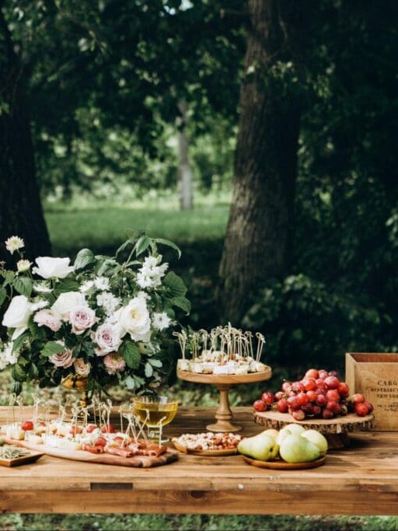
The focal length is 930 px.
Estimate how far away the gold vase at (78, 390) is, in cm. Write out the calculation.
Endpoints: (64, 378), (88, 403)
Physical span ≈ 10.4 cm
Span in pixels = √((88 - 64)² + (403 - 378)²) = 35 px
Distance from the camera = focal length · physical span / span in pixels = 930 · 10.4 / 35 = 276.3 cm
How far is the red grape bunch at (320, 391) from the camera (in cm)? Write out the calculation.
Endpoints: (254, 409), (370, 403)
Physical span ≈ 33.4 cm
Span in pixels = √((370 - 254)² + (409 - 403)²) = 116 px
Distance from the camera = focal length · physical span / span in pixels = 930 · 33.4 / 116 = 267.8 cm
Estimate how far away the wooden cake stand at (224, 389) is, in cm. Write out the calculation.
Endpoints: (176, 374), (272, 374)
Physical span ≈ 28.5 cm
Span in pixels = 272 - 176 = 96 px
Distance from the camera = focal length · physical span / span in pixels = 930 · 28.5 / 96 = 276.1 cm
